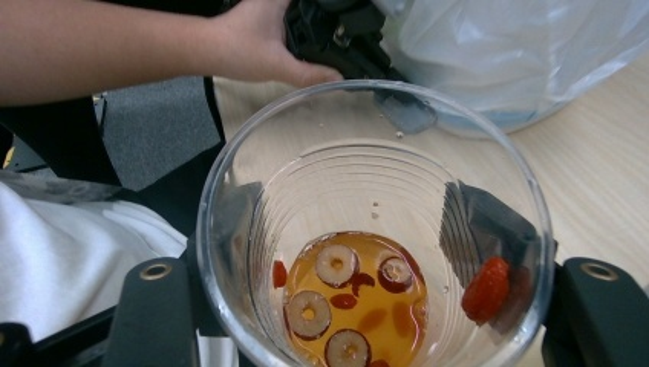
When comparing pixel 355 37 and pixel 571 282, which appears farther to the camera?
pixel 355 37

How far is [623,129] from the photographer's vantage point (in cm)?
31.5

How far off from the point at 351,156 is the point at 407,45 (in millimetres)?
164

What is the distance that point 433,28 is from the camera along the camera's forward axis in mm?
233

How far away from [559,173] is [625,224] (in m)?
0.06

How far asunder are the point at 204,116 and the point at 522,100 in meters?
1.17

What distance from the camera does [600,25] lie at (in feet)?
0.66

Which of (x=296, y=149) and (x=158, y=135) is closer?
(x=296, y=149)

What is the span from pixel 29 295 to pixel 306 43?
233mm

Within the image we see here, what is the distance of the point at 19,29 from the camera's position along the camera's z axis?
24.8cm

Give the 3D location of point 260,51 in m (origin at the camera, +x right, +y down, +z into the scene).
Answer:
(-0.048, -0.104, 0.258)

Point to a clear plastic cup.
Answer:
(368, 190)

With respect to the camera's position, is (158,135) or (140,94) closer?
(158,135)

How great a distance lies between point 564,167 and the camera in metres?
0.29

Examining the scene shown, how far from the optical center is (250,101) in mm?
366

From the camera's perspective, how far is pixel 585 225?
26.1 cm

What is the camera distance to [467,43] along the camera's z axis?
0.22m

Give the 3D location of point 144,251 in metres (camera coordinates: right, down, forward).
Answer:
(-0.146, 0.055, 0.270)
